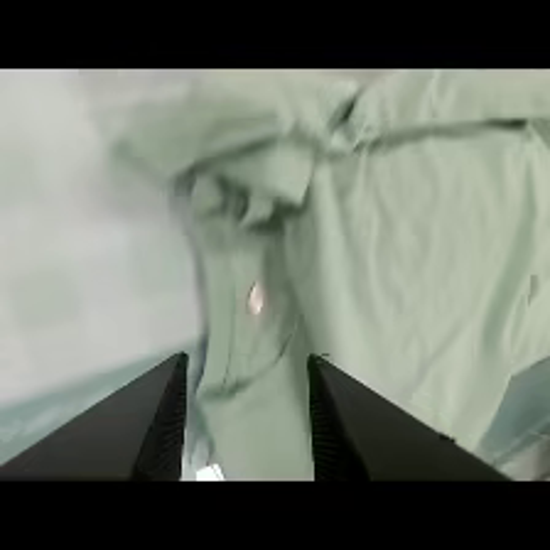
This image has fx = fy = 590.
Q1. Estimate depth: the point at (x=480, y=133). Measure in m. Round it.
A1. about 0.57 m

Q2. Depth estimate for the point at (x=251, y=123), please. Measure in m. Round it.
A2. about 0.40 m

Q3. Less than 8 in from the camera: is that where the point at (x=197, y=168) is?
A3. no

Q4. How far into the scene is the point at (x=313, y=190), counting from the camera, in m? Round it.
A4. about 0.45 m

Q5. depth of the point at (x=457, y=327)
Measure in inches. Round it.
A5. about 22 in

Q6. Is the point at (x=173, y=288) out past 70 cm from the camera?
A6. no

